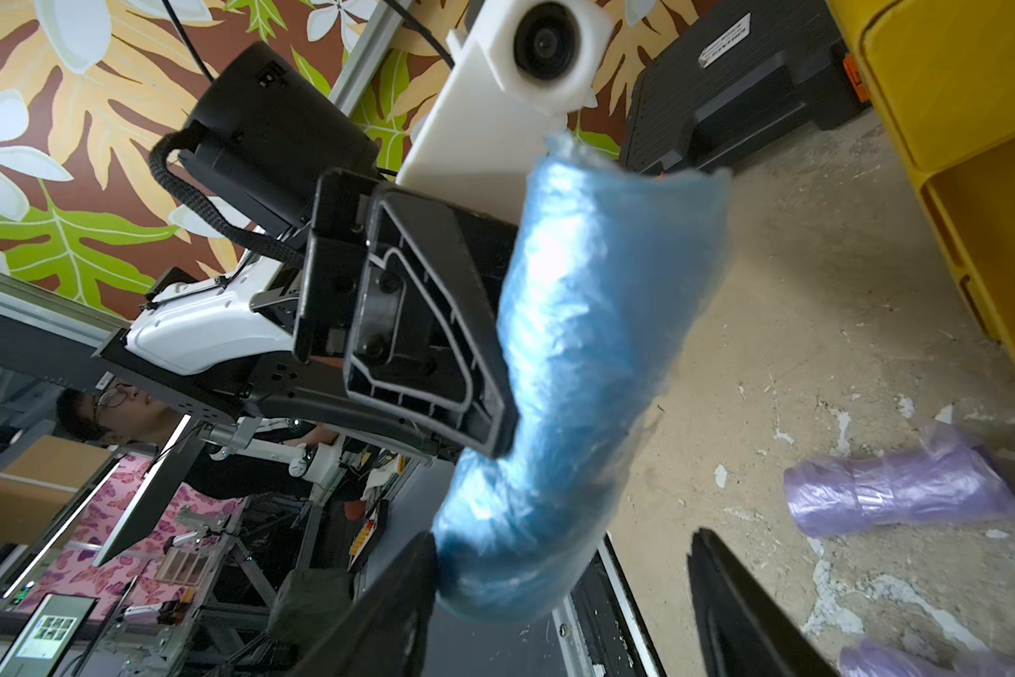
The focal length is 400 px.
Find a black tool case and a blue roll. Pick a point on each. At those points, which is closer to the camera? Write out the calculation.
Black tool case: at (706, 114), depth ~ 45.5 cm
Blue roll: at (612, 280), depth ~ 6.9 cm
Compare the depths: 6.9 < 45.5
Closer to the camera: blue roll
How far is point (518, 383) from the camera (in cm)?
8.2
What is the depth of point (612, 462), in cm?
8.3
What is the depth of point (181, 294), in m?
0.294
